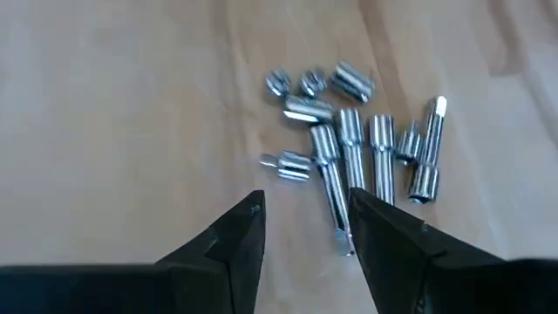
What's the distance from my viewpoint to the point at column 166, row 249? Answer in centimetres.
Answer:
14 cm.
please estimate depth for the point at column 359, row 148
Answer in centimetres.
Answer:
16 cm.
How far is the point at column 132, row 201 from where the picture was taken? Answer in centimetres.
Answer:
14 cm.
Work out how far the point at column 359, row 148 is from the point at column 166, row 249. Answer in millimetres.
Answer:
116 mm.
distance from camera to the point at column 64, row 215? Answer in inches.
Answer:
5 in.
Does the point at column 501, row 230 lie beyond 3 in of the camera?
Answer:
Yes.
